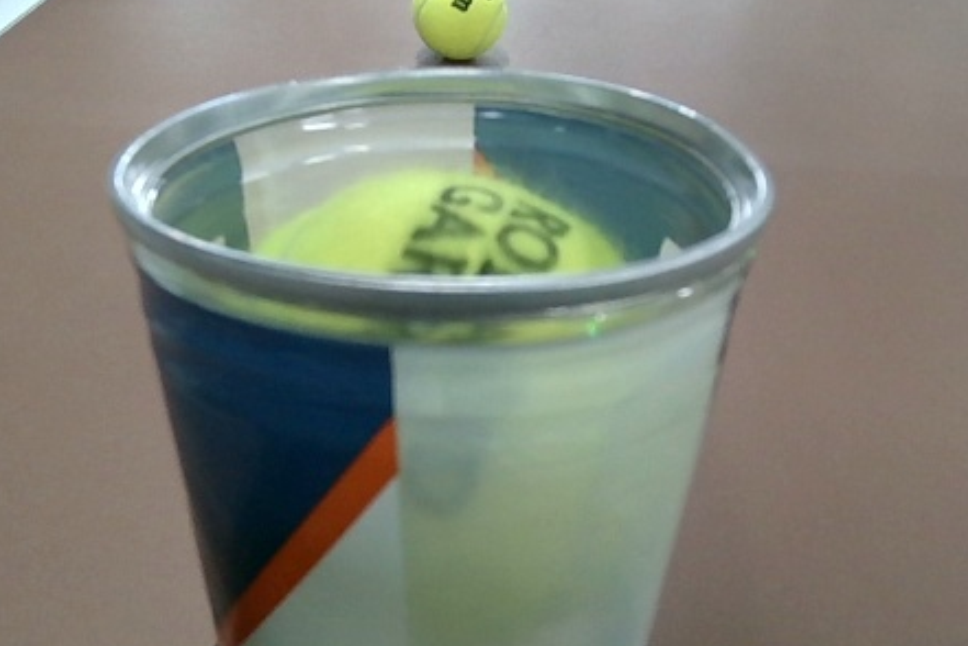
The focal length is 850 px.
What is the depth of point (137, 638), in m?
0.278
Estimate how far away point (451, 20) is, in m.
0.585
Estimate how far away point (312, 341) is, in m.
0.080
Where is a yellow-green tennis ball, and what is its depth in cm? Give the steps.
Pixel: (457, 1)
Endpoints: (413, 9), (505, 9)
Apparent size = 505 - 413 = 92 px
Physical size: about 6.4 cm
Depth = focal length * physical size / apparent size = 850 * 6.4 / 92 = 59.1 cm
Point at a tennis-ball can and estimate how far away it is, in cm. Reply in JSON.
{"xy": [437, 466], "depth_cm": 8.6}
